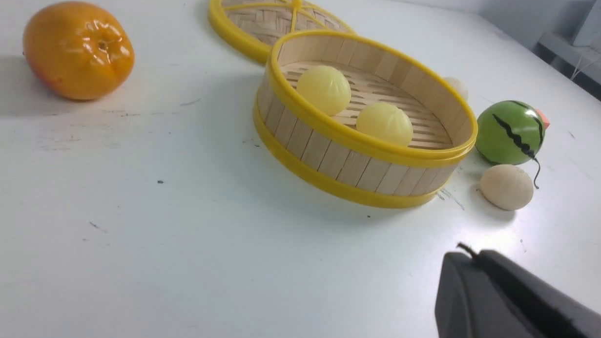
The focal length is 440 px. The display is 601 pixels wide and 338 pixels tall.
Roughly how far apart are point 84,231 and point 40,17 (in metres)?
0.173

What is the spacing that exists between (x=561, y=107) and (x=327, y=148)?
2.082 ft

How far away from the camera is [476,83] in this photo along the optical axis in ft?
2.459

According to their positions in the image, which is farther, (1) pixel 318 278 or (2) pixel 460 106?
(2) pixel 460 106

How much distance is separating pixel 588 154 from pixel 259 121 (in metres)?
0.536

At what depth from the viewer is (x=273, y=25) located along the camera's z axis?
1.854 ft

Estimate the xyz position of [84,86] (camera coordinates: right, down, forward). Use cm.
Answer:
(-17.1, -6.5, 35.0)

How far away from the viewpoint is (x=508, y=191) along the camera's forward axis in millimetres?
445

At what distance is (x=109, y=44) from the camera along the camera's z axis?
355mm

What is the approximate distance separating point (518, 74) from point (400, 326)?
2.416ft

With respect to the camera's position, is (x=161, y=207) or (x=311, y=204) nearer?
(x=161, y=207)

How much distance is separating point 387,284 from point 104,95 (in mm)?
289

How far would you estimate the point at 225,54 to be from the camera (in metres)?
0.528

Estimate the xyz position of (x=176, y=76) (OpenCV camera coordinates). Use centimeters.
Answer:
(-12.7, -9.5, 45.4)

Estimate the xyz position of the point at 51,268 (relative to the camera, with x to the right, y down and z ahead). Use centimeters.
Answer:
(-14.4, 5.8, 25.6)

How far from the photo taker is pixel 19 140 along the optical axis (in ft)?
1.053

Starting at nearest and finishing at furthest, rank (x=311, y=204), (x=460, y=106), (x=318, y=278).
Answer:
(x=318, y=278) → (x=311, y=204) → (x=460, y=106)

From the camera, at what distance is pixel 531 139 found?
48.4cm

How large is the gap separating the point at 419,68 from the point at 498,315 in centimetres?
46.3

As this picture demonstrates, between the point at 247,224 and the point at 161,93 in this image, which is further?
the point at 161,93

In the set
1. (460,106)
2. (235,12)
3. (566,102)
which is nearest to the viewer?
(460,106)

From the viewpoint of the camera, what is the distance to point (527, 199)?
17.78 inches

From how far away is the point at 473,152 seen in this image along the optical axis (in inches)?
21.43
